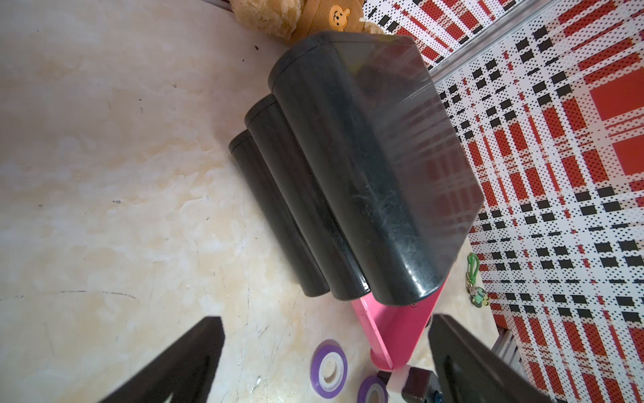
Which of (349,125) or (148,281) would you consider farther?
(148,281)

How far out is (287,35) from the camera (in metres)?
0.35

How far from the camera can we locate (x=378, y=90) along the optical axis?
174mm

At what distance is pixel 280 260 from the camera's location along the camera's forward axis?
0.29m

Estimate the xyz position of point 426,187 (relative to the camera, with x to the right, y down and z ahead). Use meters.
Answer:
(0.083, -0.009, 0.182)

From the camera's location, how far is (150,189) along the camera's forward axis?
0.744ft

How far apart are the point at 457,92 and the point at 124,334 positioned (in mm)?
849

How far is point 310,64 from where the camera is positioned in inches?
6.00

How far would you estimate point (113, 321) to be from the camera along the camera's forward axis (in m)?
0.19

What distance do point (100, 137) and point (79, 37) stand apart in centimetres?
10.1

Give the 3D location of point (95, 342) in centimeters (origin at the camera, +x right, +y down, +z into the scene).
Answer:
(-18.3, 10.8, 18.0)

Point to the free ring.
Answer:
[329,364]

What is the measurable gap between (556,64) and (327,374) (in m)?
0.76

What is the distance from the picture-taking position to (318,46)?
0.15m

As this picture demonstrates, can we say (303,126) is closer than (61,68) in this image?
Yes

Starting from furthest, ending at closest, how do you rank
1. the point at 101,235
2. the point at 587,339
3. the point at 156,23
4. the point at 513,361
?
the point at 513,361
the point at 587,339
the point at 156,23
the point at 101,235

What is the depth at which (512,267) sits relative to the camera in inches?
24.86

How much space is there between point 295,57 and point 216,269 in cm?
20.9

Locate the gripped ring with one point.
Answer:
[372,391]
